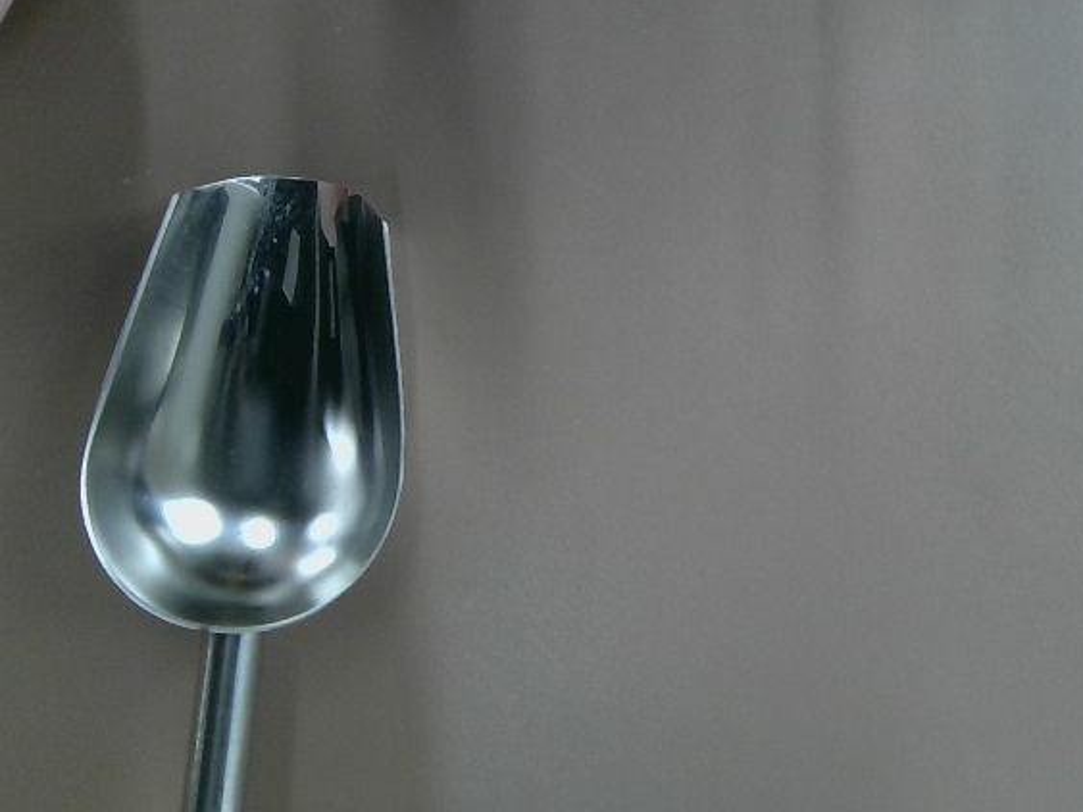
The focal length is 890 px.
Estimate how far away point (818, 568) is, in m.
0.334
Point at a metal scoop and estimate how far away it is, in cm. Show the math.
Position in the image: (241, 447)
Edges: (85, 450), (387, 534)
Size in pixels = sqrt((387 - 85)^2 + (534 - 450)^2) = 313 px
Physical size: about 9.5 cm
Distance = focal length * physical size / size in pixels = 890 * 9.5 / 313 = 27.0 cm
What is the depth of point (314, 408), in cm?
28.3
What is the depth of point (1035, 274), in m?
0.331
